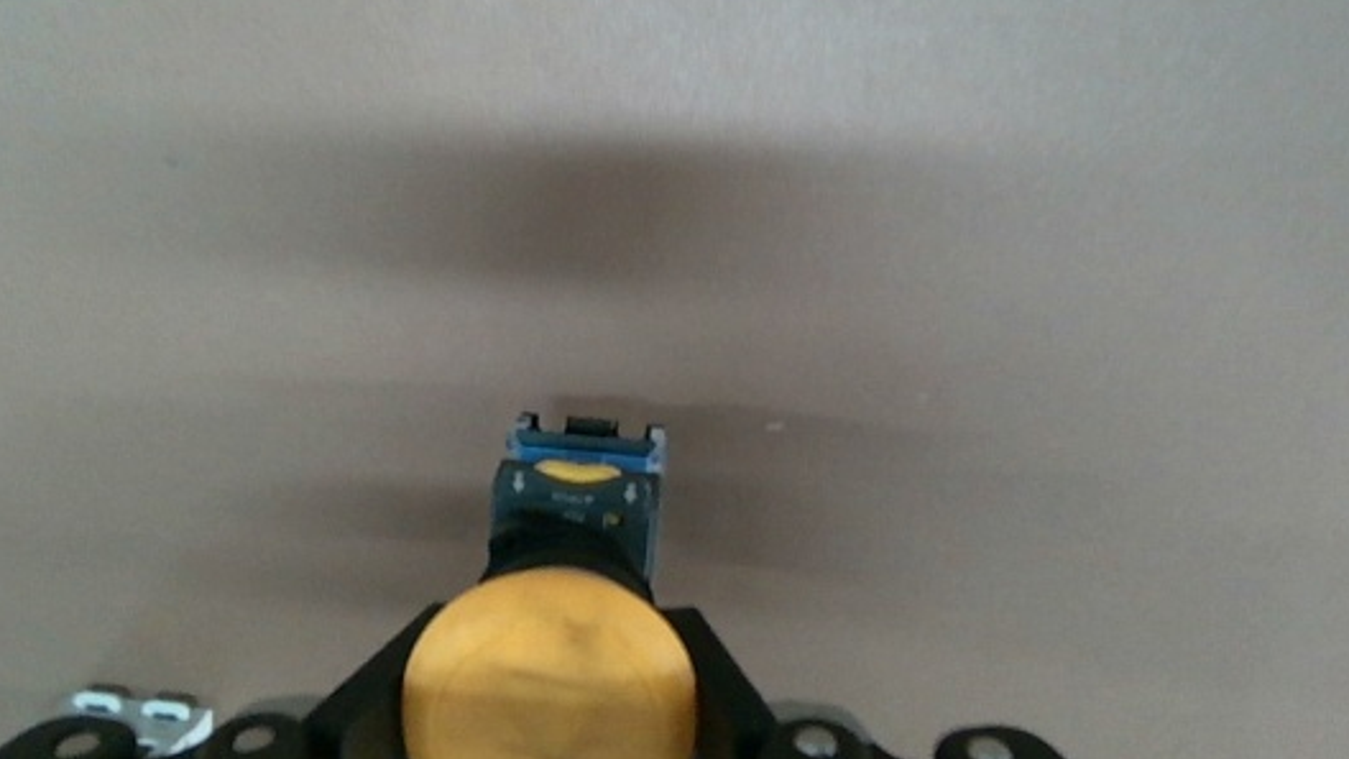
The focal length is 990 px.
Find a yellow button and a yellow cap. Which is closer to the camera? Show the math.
Yellow button: at (581, 474), depth ≈ 16.7 cm
Yellow cap: at (553, 688), depth ≈ 12.6 cm
Compare the depths: 12.6 < 16.7
Closer: yellow cap
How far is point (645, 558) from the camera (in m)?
0.168
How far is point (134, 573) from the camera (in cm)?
23.6
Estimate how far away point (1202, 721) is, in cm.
23.1
